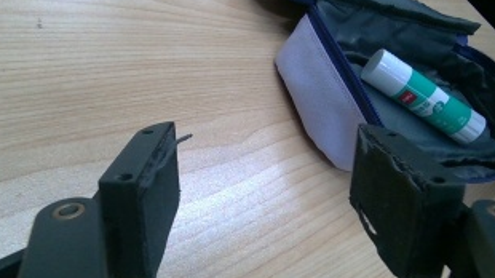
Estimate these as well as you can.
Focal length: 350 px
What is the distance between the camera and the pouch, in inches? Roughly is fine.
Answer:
10 in.
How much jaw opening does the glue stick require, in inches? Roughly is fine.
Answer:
1 in.
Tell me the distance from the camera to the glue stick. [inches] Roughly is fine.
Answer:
10 in.
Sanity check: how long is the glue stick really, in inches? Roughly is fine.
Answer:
4 in.
